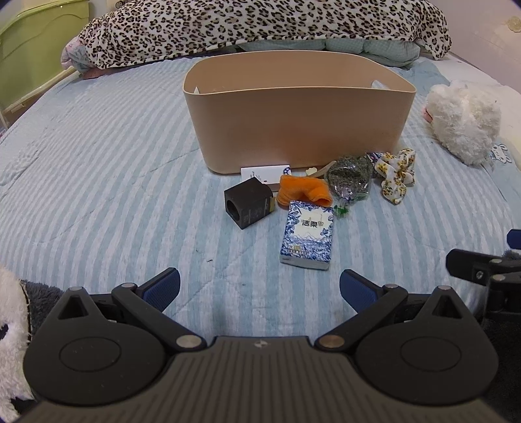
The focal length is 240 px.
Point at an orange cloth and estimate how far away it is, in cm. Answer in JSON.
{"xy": [304, 192], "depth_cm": 24.0}
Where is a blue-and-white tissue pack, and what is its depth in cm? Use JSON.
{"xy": [308, 239], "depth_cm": 21.9}
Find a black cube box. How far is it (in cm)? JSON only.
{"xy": [248, 202], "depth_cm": 23.6}
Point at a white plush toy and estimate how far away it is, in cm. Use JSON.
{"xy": [462, 122], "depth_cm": 29.0}
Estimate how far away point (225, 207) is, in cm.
26.8
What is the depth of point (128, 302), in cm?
7.7
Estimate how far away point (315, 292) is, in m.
0.211
